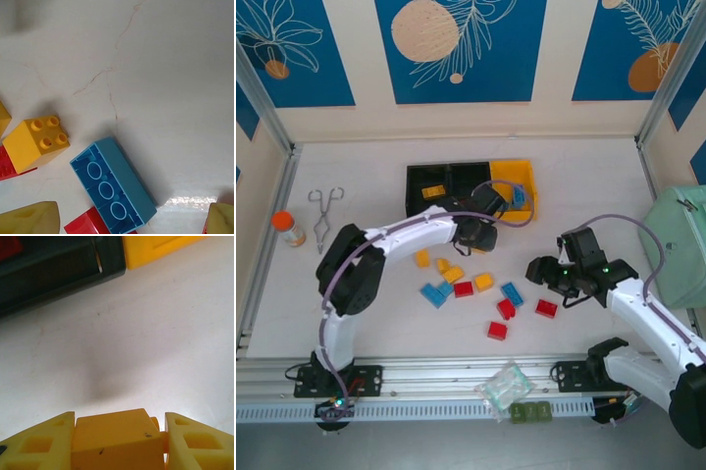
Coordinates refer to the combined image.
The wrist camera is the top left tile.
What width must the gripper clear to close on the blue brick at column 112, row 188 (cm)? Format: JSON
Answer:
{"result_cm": 3.8}
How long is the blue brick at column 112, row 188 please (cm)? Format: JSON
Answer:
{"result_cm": 6.3}
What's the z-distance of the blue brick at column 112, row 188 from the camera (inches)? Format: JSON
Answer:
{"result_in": 6.8}
